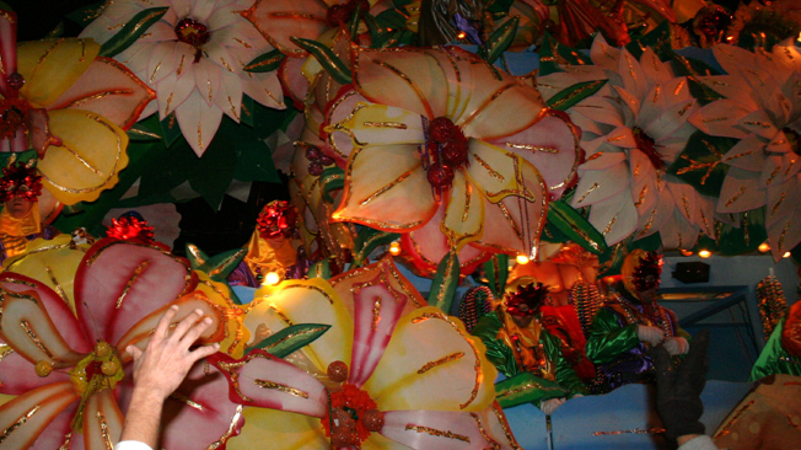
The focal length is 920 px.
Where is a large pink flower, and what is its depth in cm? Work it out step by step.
Position in the image: (364, 396)
Edge pixels: (219, 367), (501, 413)
Apparent span = sqrt((501 - 219)^2 + (413 - 367)^2) = 286 px
True span ≈ 111.5 cm
Distance = focal length * true span / apparent span = 920 * 111.5 / 286 = 358.7 cm
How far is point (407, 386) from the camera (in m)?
3.600
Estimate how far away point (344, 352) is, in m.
3.614
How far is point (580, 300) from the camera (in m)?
6.310
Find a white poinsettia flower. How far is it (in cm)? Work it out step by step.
Position in the image: (634, 148)
Edge pixels: (600, 37), (666, 248)
Apparent span = sqrt((666 - 600)^2 + (248 - 37)^2) = 221 px
True span ≈ 113.2 cm
Distance = focal length * true span / apparent span = 920 * 113.2 / 221 = 471.2 cm
